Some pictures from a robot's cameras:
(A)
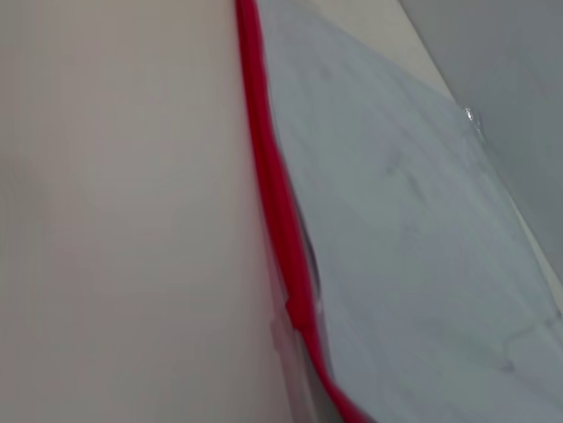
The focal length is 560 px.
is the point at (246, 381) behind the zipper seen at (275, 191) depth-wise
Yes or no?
no
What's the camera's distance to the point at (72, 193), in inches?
6.7
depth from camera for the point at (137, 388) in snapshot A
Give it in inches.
6.0
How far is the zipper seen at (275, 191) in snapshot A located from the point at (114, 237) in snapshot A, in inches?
3.2
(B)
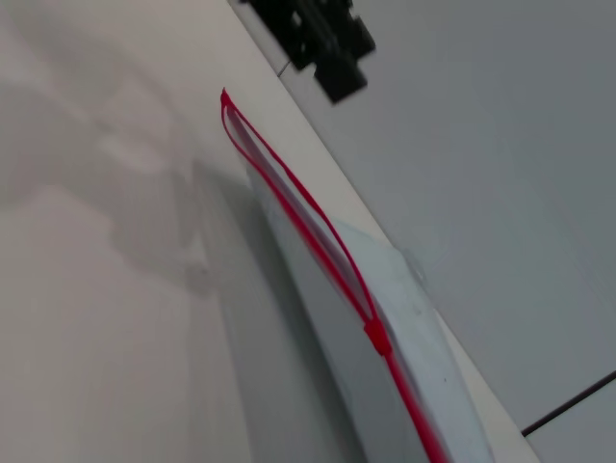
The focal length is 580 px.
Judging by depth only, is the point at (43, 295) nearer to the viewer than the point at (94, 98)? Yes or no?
yes
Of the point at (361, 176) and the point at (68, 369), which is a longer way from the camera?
point at (361, 176)
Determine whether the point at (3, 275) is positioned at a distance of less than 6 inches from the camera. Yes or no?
no
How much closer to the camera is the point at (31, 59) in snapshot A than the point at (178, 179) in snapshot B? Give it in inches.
6.6
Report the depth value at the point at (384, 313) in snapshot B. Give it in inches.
15.8
